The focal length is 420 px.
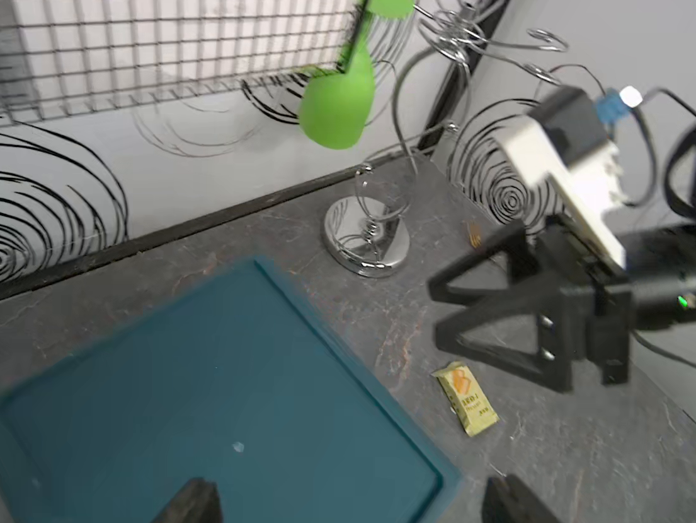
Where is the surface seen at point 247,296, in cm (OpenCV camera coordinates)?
(-7.0, 2.2, 29.3)

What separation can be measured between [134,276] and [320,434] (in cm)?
37.7

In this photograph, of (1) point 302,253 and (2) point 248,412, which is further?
(1) point 302,253

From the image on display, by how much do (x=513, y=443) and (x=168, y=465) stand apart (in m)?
0.456

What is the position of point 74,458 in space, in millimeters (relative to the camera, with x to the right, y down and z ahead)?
(-136, 91, 211)

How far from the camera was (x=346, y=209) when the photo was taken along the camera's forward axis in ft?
2.253

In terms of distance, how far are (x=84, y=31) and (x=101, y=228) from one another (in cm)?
38.0

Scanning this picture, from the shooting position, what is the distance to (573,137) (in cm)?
21.9

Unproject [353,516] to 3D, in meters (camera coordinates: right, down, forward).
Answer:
(0.003, 0.131, 0.234)

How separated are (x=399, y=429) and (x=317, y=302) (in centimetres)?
32.4

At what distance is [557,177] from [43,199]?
515 mm

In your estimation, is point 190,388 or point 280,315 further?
point 280,315

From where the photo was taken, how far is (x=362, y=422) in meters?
0.266

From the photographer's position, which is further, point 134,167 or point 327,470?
point 134,167

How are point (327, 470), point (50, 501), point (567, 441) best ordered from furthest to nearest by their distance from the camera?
point (567, 441), point (327, 470), point (50, 501)

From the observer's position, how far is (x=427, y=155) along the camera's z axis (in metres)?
0.930

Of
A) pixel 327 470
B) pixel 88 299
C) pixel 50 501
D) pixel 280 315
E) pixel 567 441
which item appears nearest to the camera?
pixel 50 501

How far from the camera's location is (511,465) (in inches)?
20.63

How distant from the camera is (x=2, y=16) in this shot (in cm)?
19.2

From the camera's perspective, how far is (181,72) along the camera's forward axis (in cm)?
26.7

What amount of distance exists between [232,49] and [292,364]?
0.199 metres

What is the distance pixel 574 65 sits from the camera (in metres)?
0.671

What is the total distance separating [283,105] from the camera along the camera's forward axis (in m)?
0.610
